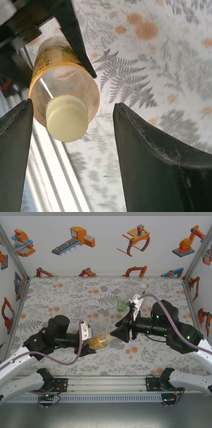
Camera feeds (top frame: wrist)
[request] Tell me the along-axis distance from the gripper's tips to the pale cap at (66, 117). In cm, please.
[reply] It's 1.0 cm.
